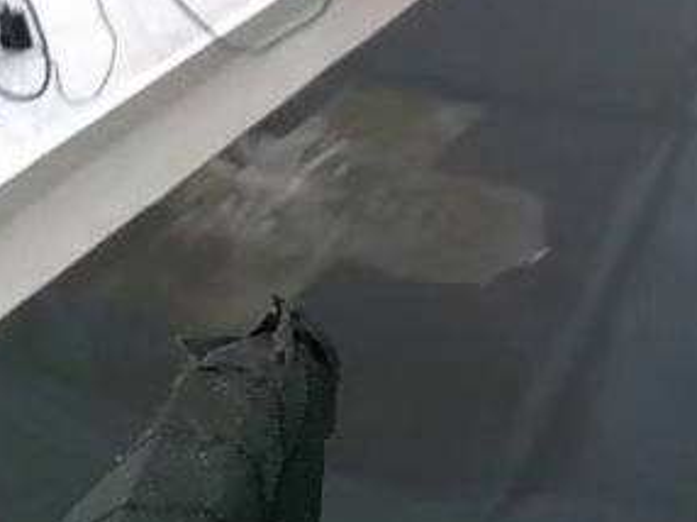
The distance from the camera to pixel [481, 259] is 0.28 metres.
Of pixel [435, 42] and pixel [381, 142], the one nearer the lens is pixel [381, 142].
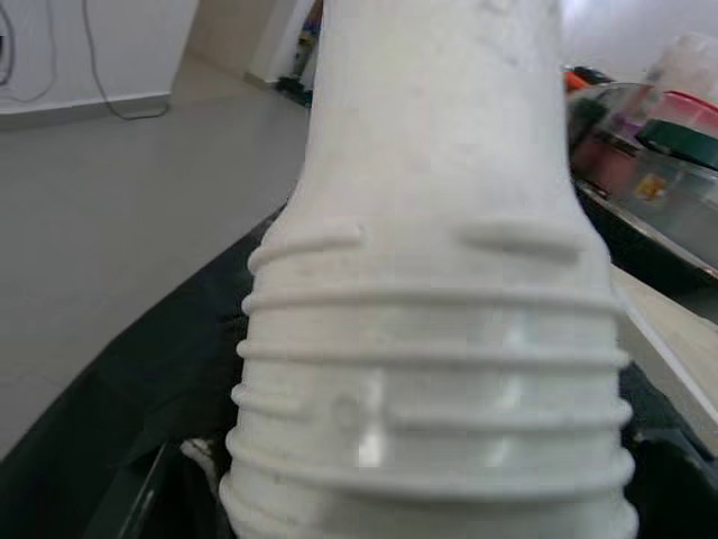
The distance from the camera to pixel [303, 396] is 0.06 metres.
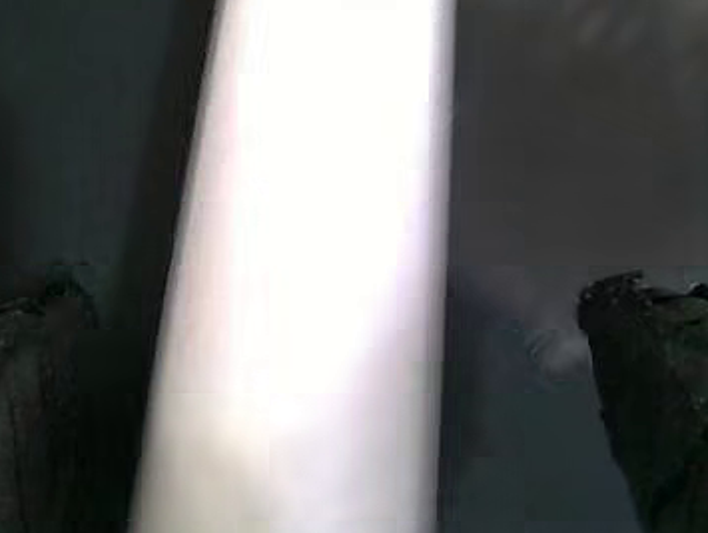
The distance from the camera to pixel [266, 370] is 0.09 metres.
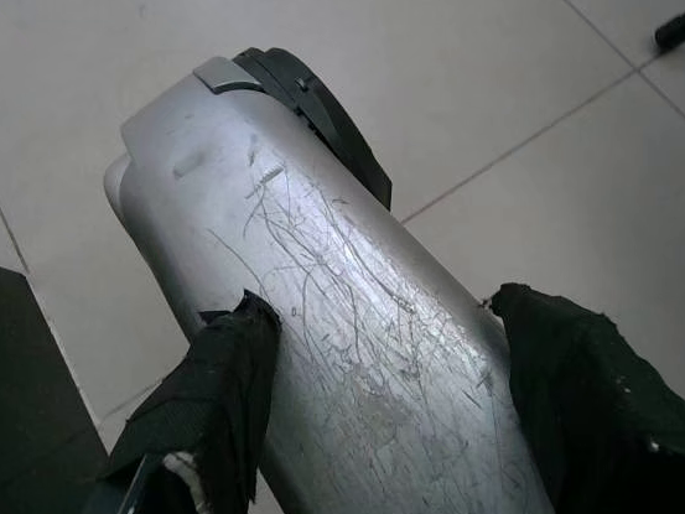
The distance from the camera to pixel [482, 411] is 0.09 metres.
